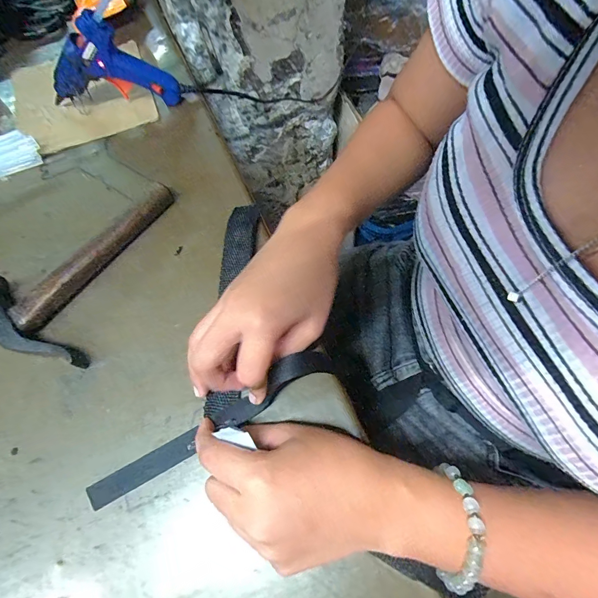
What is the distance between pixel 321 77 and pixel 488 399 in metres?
0.463

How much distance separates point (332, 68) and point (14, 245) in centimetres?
44.8

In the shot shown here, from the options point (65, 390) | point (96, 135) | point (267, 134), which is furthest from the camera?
point (267, 134)

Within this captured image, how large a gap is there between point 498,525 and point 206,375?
0.631ft

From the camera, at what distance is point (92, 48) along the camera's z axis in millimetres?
340

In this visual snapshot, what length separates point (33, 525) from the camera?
0.801 ft

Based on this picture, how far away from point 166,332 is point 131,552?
149 mm

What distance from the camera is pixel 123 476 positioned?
0.825 feet

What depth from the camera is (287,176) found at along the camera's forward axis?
2.093 ft

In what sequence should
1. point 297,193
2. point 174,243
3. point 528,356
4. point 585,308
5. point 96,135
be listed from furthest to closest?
point 297,193 > point 96,135 > point 174,243 > point 528,356 > point 585,308

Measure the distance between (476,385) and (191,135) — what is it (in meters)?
0.373

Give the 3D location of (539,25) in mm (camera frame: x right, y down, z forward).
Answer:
(109, -124, 156)

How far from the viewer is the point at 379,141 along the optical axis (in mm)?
308

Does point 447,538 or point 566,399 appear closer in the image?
point 566,399

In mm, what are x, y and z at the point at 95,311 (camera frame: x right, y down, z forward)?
(-176, 10, 304)

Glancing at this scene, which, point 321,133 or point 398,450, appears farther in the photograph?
point 321,133

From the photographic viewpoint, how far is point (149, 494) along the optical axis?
0.247 metres

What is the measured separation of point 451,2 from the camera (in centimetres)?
22.6

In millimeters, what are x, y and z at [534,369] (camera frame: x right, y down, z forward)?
(122, 36, 185)

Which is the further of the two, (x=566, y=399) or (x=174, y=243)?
(x=174, y=243)

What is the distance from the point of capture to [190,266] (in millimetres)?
316

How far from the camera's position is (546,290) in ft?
0.562

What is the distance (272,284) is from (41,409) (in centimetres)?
21.3
